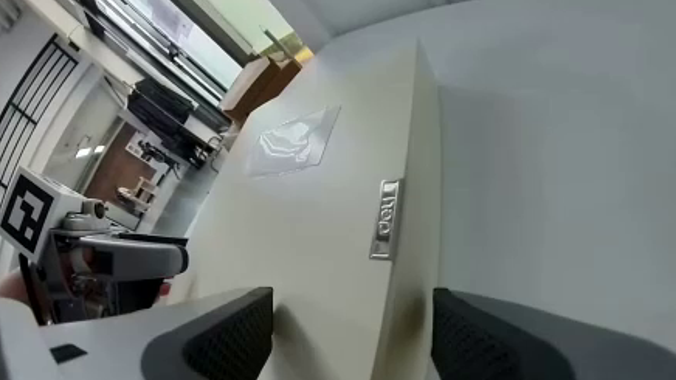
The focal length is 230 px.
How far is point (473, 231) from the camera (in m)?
0.13
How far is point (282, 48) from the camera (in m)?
0.83
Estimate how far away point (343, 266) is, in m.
0.10
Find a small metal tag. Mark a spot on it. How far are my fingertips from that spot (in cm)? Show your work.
Where the fingertips would meet: pixel (330, 286), depth ≈ 10.7 cm
Small metal tag: pixel (383, 214), depth ≈ 10.4 cm
Ahead = object depth − fingertip depth = 10.4 − 10.7 = -0.3 cm
Right of the fingertips ≈ 2.4 cm
Down from the fingertips ≈ -3.6 cm
Distance = √(ahead² + right² + down²) = √((-0.3)² + 2.4² + (-3.6)²) = 4.3 cm
